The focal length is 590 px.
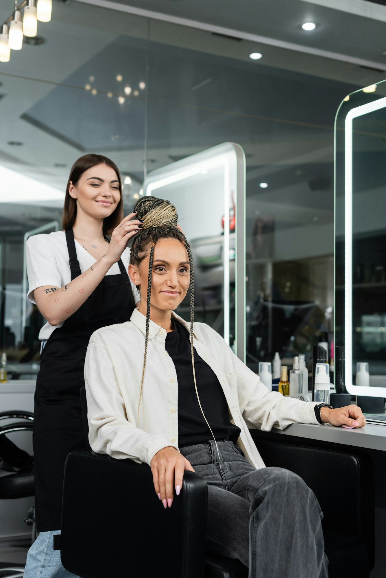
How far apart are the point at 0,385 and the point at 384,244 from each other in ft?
6.85

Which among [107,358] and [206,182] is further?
[206,182]

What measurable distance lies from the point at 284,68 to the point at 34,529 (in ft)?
13.3

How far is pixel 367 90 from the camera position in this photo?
1.86m

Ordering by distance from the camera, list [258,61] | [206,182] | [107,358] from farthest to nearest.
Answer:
1. [258,61]
2. [206,182]
3. [107,358]

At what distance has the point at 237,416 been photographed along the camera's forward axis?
173 centimetres

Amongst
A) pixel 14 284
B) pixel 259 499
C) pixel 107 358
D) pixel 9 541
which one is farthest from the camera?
pixel 14 284

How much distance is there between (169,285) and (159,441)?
49cm

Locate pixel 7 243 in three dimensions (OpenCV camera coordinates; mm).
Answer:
(-1253, -305, 3961)

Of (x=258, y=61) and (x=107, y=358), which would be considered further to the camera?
(x=258, y=61)

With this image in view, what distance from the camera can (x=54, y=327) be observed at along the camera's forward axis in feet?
6.29

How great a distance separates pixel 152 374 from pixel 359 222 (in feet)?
2.79

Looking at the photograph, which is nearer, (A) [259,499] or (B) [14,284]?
(A) [259,499]

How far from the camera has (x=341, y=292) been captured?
1877 millimetres

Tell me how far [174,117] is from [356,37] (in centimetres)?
151

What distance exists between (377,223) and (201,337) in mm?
753

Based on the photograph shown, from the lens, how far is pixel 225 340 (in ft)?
6.81

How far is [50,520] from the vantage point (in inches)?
70.8

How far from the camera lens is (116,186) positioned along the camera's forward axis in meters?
2.05

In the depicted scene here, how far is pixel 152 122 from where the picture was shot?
14.8 feet

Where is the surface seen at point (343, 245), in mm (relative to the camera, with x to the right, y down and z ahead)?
(487, -141, 1898)

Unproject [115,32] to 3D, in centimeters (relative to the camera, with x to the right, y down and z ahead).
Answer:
(-57, -187, 428)

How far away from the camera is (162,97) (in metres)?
4.55
